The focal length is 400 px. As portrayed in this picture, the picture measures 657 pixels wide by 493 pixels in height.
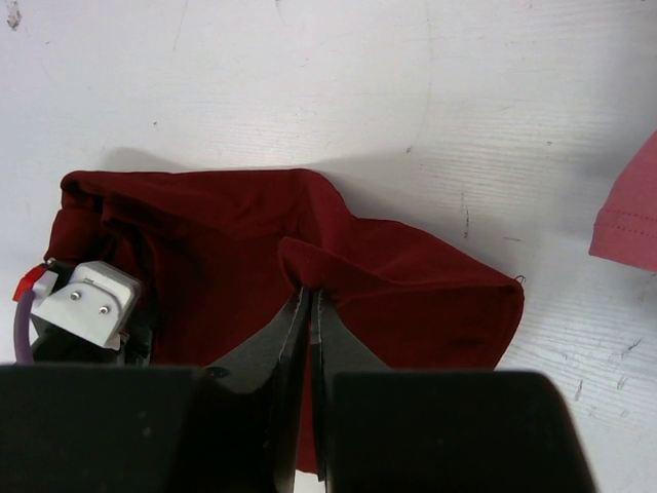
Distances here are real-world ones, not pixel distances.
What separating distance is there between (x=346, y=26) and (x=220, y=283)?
0.252 metres

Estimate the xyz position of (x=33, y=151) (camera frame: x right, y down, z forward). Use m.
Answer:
(-0.379, -0.130, 0.510)

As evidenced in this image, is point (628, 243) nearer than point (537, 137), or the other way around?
point (628, 243)

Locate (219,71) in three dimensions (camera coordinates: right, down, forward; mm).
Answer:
(-99, -164, 361)

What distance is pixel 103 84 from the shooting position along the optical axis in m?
0.432

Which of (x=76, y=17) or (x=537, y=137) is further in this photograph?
(x=76, y=17)

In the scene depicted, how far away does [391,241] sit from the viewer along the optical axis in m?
0.294

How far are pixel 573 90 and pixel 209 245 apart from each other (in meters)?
0.316

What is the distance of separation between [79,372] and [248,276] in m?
0.350

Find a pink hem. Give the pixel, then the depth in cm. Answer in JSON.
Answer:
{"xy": [631, 216], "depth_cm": 15.6}

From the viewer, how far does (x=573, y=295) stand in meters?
0.263

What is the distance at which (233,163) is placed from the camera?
370 millimetres

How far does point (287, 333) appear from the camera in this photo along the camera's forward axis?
9.9 cm

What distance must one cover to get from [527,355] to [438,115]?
0.180 metres

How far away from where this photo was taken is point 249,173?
0.351 metres

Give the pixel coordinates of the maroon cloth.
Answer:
(411, 288)

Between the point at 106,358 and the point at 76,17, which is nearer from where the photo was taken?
the point at 106,358

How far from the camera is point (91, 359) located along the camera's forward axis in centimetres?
31.5

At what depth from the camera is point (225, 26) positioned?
1.150 feet
